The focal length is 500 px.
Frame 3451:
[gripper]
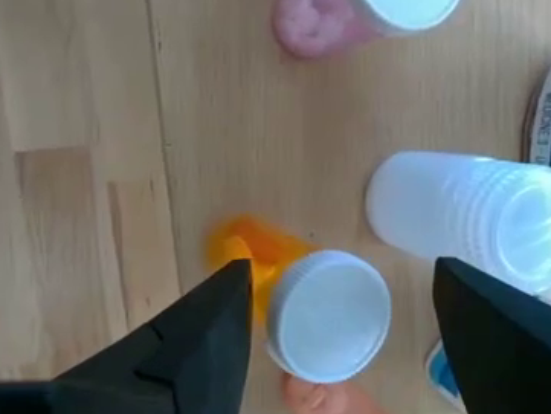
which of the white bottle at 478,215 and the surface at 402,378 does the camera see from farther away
surface at 402,378
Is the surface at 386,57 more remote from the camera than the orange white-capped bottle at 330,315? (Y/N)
Y
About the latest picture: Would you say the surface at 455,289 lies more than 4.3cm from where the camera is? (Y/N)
Y
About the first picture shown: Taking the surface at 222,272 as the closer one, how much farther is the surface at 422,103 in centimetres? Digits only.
6.4
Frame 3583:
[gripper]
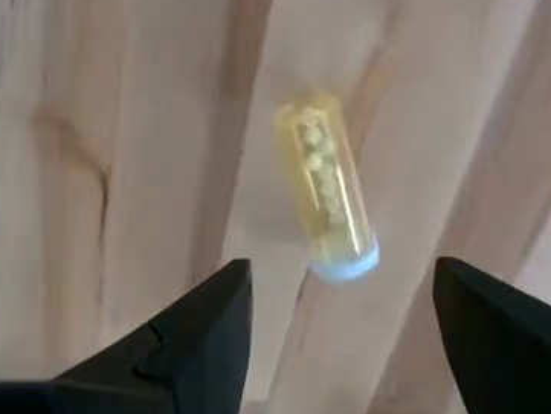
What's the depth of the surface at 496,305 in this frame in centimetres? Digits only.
7.9
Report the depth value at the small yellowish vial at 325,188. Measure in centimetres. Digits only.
18.9
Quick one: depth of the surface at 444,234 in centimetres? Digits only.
20.3
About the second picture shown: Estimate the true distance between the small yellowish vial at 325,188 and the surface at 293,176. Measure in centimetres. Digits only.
1.4
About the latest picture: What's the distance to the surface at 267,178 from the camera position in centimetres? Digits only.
18.5
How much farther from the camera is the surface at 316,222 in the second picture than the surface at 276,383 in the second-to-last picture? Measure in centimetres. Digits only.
3.0
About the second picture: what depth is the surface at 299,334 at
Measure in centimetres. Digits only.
22.4
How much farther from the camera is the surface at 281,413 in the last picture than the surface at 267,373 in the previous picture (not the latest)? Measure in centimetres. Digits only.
8.4
